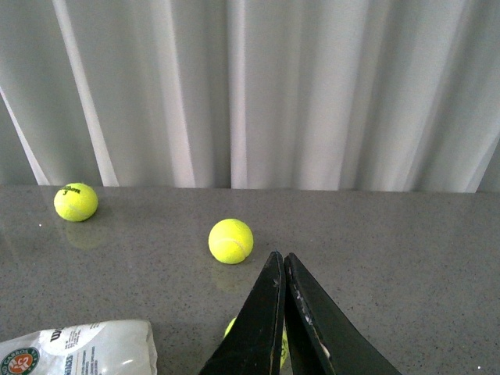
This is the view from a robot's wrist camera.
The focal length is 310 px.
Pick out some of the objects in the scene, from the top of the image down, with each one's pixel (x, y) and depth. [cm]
- yellow tennis ball: [76, 201], 53.5 cm
- yellow tennis ball: [230, 241], 44.7 cm
- white plastic package: [109, 348], 29.7 cm

